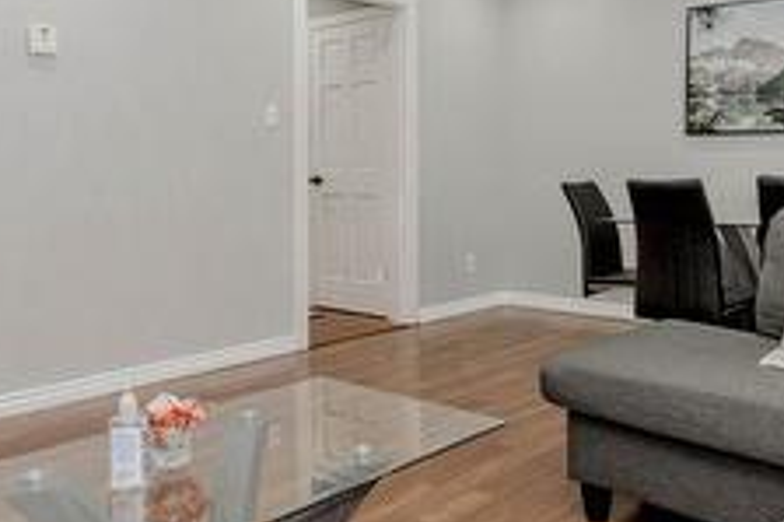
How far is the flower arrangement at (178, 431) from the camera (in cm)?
154.7
